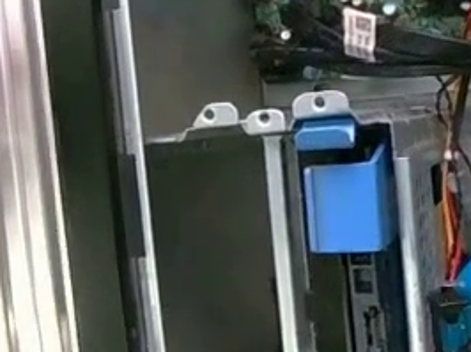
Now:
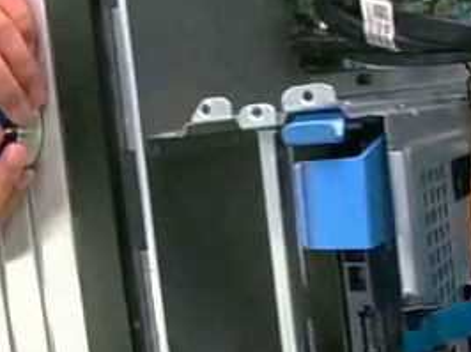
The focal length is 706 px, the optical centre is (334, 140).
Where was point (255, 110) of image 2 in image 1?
[263, 115]
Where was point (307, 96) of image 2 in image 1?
[318, 102]
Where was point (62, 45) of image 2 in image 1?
[62, 47]
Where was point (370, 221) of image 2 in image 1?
[380, 225]
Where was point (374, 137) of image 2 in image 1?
[377, 143]
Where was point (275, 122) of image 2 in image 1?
[284, 128]
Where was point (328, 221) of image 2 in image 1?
[336, 225]
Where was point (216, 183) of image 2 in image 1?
[193, 190]
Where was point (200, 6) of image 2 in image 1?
[182, 12]
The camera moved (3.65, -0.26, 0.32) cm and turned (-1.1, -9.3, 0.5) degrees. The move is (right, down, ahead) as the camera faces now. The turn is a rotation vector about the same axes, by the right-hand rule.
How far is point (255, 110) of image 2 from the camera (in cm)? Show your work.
Match in image 1: (263, 115)
Lens distortion: small
Without the rotation = (263, 115) rotated by (1.1, 9.3, -0.5) degrees = (378, 102)
Shift in x = 378 − 255 = 123 px
Pixels from centre = 378 − 334 = 44 px
Depth = (focal length × move right − pixels from centre × move ahead) ÷ shift = (706 × 3.65 − 44 × 0.32) ÷ 123 = (2576.9 − 14.08) ÷ 123 = 2562.82 ÷ 123 = 20.8 cm
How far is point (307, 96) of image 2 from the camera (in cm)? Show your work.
Match in image 1: (318, 102)
Lens distortion: small
Without the rotation = (318, 102) rotated by (1.1, 9.3, -0.5) degrees = (433, 88)
Shift in x = 433 − 307 = 126 px
Pixels from centre = 433 − 334 = 99 px
Depth = (focal length × move right − pixels from centre × move ahead) ÷ shift = (706 × 3.65 − 99 × 0.32) ÷ 126 = (2576.9 − 31.68) ÷ 126 = 2545.22 ÷ 126 = 20.2 cm
